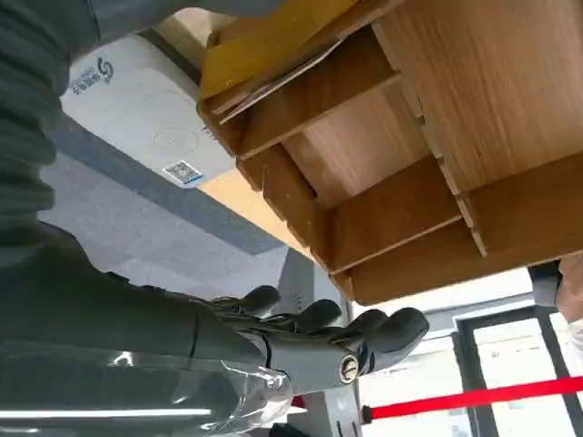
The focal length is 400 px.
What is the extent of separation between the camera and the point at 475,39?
0.202 m

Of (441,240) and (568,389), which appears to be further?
(568,389)

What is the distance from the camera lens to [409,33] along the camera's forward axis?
206 mm

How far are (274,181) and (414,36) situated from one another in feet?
0.382

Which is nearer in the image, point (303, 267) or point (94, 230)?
point (303, 267)

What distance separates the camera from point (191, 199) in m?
1.747

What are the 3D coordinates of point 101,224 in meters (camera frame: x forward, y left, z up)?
(1.922, 0.891, -0.029)

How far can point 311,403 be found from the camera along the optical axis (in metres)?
1.225

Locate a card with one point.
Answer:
[283, 82]

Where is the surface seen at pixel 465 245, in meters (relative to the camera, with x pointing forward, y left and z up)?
(0.248, -0.114, -0.018)

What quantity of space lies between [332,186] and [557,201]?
14.3 centimetres

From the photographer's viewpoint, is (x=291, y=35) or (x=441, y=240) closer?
(x=291, y=35)

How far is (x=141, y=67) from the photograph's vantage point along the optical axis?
9.33 inches

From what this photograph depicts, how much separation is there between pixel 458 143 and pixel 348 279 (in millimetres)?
122

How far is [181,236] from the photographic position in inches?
79.78

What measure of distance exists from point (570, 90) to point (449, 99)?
65 millimetres

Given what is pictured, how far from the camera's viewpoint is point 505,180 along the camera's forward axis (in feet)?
0.821

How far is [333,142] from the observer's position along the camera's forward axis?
26.0cm
